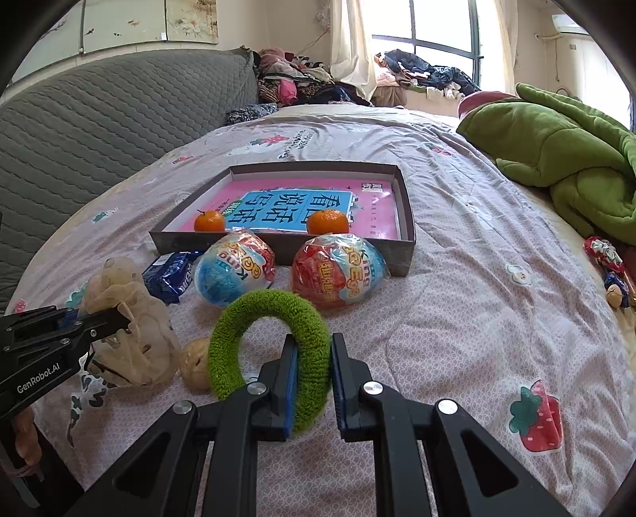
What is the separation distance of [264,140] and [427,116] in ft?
3.331

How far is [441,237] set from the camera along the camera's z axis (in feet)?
0.811

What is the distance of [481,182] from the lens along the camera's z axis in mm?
373

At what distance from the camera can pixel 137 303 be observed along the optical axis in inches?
5.08

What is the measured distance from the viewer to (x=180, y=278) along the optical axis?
0.208m

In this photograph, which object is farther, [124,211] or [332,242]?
[124,211]

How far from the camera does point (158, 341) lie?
13.6 cm

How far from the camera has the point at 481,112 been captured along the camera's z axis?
490 mm

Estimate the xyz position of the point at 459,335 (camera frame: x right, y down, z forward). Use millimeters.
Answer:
(108, 42, 157)

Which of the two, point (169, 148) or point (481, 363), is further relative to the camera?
point (169, 148)

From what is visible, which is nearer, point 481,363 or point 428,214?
point 481,363

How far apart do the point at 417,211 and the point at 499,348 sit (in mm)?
211

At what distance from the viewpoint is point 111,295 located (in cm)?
11.8

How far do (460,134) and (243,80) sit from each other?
1.385m

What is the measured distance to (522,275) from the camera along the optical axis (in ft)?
0.616

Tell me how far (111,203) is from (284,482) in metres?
0.654

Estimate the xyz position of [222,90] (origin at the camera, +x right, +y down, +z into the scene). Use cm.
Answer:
(-54.9, -110.4, 103.6)

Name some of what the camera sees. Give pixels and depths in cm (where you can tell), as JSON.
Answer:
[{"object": "blue toy egg", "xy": [235, 271], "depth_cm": 16.1}, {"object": "grey quilted headboard", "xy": [99, 119]}, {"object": "red toy egg", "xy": [338, 275], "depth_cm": 16.1}, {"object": "fuzzy green ring", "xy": [258, 318]}, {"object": "pink strawberry-print bedspread", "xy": [477, 318], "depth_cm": 16.6}]
